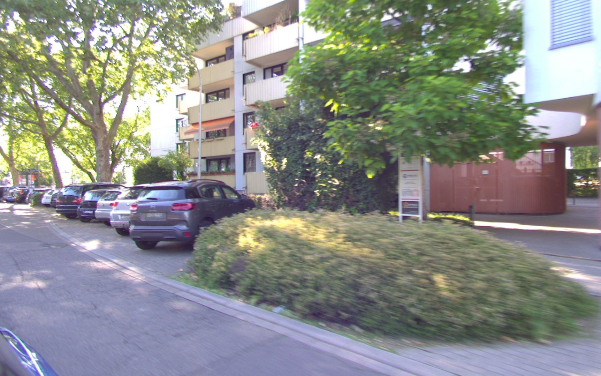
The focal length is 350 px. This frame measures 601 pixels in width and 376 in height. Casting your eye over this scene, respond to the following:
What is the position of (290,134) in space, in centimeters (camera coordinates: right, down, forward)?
(-38, -206, 1371)

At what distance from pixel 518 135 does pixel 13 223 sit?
20.9 m

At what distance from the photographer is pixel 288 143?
1363 centimetres

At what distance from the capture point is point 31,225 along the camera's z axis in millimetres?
15737

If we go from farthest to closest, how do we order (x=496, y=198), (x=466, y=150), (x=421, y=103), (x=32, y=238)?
(x=496, y=198), (x=32, y=238), (x=466, y=150), (x=421, y=103)

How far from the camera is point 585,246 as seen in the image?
810 centimetres

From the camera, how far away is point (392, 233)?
487cm

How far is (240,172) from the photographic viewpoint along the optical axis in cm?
2494

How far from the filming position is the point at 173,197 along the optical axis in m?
8.62

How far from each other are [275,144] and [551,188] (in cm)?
1085

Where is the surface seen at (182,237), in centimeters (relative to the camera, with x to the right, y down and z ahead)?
(-264, 107, 782)

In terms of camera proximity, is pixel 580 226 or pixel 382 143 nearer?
pixel 382 143

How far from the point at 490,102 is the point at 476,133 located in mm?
2048

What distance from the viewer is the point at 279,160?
46.2 ft

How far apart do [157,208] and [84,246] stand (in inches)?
138

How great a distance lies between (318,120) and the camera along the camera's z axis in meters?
14.0

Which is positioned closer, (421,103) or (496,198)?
(421,103)

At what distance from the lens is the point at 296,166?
1346 centimetres

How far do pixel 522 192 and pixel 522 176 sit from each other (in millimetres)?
586

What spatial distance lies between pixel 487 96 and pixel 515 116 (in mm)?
852

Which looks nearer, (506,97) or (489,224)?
(506,97)

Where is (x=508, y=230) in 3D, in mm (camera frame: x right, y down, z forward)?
(6470, 1281, 10722)

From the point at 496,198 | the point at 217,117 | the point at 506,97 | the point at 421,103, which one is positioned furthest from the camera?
the point at 217,117
